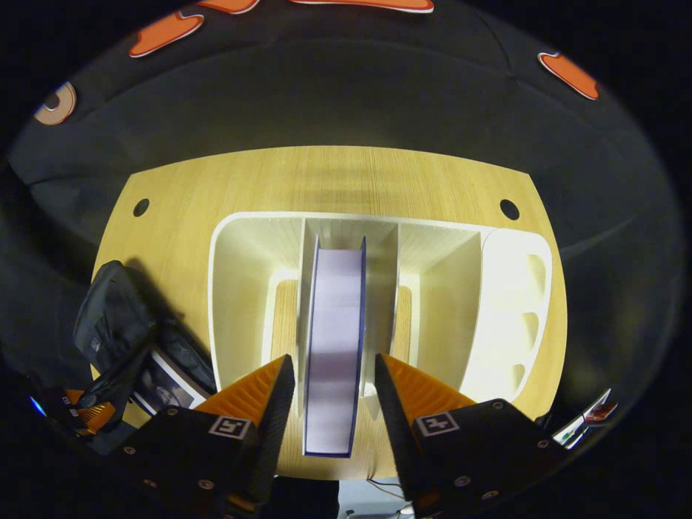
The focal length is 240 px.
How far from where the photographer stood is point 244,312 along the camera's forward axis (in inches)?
10.46

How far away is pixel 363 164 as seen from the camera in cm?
42.9

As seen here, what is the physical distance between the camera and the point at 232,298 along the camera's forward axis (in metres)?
0.233

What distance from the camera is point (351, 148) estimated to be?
0.441 m

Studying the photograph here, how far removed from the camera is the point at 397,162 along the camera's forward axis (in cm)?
43.2

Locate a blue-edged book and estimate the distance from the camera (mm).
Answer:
(333, 327), 125 mm

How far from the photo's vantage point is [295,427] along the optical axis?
0.275m

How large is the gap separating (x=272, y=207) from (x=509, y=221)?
1.529 feet

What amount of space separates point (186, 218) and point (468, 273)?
49.2 cm

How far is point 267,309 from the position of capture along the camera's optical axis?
13.39 inches

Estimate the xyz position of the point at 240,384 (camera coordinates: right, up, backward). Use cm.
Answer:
(-5.4, -7.4, -9.9)

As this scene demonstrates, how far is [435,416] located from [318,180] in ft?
1.408

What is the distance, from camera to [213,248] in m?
0.195

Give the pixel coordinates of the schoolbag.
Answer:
[108, 327]

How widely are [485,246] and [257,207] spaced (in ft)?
1.207

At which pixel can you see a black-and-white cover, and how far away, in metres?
[169, 389], 0.249 metres

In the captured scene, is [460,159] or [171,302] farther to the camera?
[460,159]

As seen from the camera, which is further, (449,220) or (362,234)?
(449,220)

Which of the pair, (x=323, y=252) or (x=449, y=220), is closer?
(x=323, y=252)

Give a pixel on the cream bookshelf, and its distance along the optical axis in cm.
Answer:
(237,290), 24.8 cm

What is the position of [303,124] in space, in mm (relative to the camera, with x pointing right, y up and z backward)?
(-70, 271, -354)
